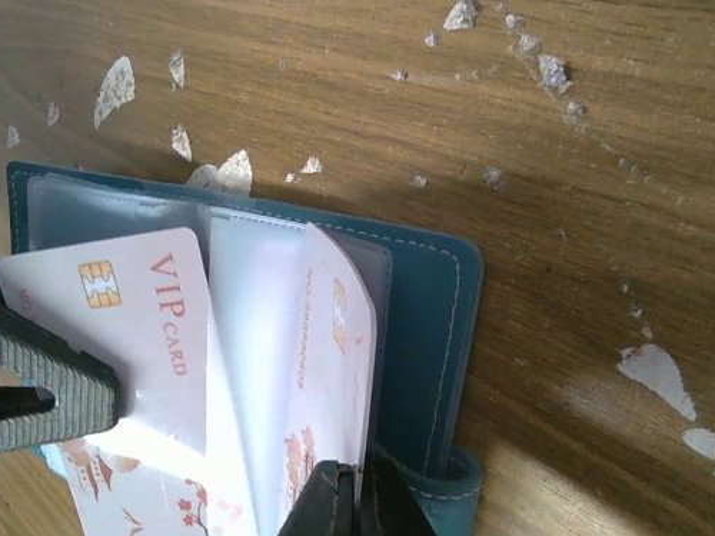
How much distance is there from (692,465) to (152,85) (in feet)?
0.509

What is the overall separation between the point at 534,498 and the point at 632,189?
2.29 inches

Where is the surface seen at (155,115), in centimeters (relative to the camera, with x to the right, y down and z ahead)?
(-5.7, -4.3, 15.9)

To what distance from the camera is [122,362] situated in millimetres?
143

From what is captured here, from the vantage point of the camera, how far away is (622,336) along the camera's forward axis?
0.091 meters

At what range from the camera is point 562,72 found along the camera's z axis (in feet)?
0.303

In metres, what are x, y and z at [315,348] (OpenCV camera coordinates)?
(-0.009, 0.017, 0.118)

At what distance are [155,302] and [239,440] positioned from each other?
0.041 metres

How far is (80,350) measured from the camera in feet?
0.465

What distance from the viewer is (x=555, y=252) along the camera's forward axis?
0.096 metres

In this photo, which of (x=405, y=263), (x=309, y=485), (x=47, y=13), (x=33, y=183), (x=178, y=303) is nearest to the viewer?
(x=309, y=485)

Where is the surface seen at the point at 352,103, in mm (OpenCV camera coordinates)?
(-1, -34, 118)

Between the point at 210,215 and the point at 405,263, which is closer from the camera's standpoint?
the point at 405,263

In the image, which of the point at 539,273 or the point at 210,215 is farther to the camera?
the point at 210,215

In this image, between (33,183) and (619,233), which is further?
(33,183)

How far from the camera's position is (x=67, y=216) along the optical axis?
0.163 m

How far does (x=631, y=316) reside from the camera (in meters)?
0.090

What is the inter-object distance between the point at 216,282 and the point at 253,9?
0.064 m

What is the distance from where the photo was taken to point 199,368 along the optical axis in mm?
140

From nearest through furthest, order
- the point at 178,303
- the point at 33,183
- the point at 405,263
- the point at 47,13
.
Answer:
the point at 405,263 → the point at 178,303 → the point at 33,183 → the point at 47,13

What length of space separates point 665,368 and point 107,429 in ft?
0.419

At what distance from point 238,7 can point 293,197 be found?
0.047m

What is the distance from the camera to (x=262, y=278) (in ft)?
0.426
